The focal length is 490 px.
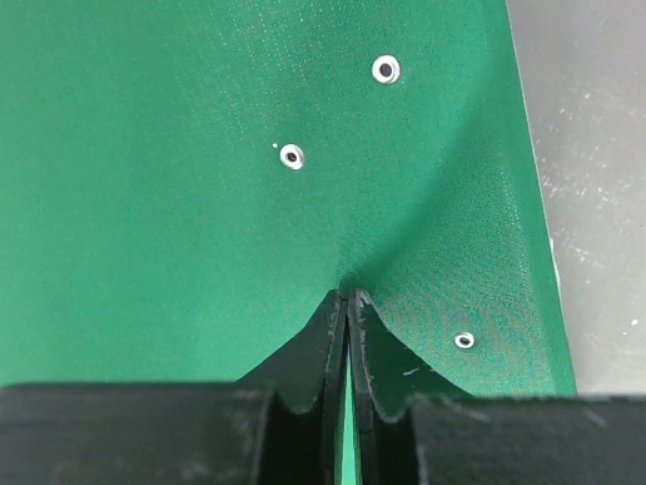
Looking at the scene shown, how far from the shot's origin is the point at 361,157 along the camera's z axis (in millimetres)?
132

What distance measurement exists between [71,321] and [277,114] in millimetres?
136

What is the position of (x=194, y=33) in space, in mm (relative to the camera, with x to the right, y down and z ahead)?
(-34, -55, 128)

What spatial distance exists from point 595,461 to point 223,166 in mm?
130

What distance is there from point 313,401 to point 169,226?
11.1 cm

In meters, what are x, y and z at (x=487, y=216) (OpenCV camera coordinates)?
(0.045, -0.007, 0.130)

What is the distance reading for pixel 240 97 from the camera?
133 mm

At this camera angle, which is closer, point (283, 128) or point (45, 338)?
point (283, 128)

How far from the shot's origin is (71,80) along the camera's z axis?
14.7cm

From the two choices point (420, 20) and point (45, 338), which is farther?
point (45, 338)

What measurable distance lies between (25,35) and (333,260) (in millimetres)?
111

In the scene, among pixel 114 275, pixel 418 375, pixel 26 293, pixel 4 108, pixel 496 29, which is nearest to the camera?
pixel 418 375

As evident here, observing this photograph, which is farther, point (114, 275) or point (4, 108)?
point (114, 275)

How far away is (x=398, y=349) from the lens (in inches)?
3.82

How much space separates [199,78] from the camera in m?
0.134

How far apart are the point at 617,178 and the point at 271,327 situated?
0.486ft

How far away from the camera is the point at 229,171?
0.146m

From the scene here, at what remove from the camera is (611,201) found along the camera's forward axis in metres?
0.194

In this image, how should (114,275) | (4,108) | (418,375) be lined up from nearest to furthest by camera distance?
(418,375)
(4,108)
(114,275)

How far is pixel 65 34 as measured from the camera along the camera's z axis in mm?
140

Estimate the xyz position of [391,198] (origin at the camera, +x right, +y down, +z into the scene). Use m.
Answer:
(0.019, -0.012, 0.136)

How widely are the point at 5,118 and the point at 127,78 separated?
0.051m

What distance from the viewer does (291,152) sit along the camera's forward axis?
137 millimetres
